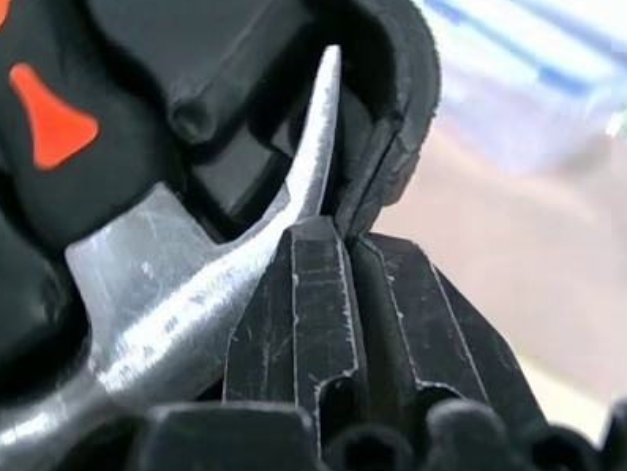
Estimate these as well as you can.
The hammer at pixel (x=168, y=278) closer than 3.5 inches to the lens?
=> No.
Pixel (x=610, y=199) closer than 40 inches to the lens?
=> Yes.
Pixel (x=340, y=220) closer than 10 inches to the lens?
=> Yes.
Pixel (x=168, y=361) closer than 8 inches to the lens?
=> Yes.
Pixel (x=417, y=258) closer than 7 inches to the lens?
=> Yes.
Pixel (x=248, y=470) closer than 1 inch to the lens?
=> No.
